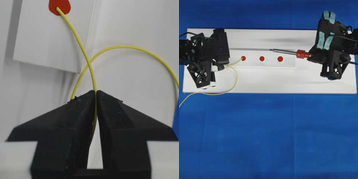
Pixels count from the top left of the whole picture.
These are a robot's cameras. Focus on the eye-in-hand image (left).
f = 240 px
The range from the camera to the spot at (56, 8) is 0.18 m.
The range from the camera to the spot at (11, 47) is 0.20 m.
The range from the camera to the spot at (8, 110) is 0.20 m.
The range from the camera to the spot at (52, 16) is 0.18 m.
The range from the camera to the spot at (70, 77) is 0.20 m.
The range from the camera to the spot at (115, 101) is 0.12 m.
